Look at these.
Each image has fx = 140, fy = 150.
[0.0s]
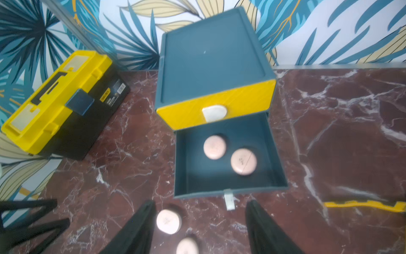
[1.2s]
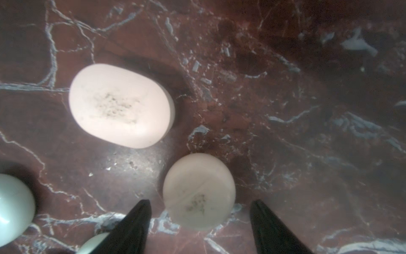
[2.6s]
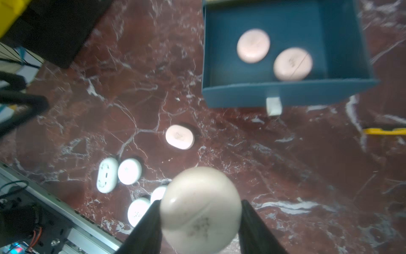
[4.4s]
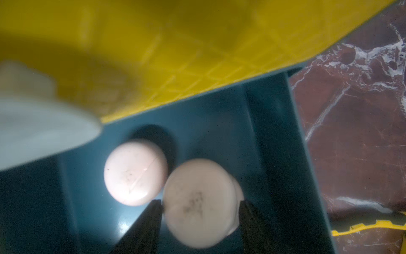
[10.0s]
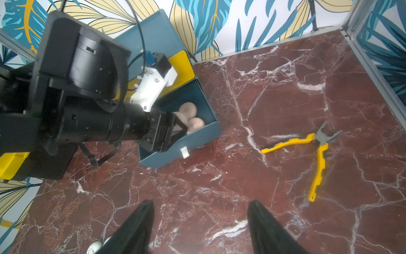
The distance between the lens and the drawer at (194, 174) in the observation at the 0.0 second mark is 0.314 m.
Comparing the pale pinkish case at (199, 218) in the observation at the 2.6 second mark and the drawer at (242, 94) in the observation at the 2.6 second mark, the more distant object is the drawer.
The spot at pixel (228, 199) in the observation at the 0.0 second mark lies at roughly 0.250 m from the camera.
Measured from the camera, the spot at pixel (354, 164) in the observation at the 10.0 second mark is 0.311 m away.
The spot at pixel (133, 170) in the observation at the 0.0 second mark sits 0.446 m from the camera.
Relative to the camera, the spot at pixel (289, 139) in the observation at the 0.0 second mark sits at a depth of 0.377 m.
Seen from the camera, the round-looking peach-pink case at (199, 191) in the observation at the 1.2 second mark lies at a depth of 0.090 m.
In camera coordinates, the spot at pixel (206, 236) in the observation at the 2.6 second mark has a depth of 0.080 m.
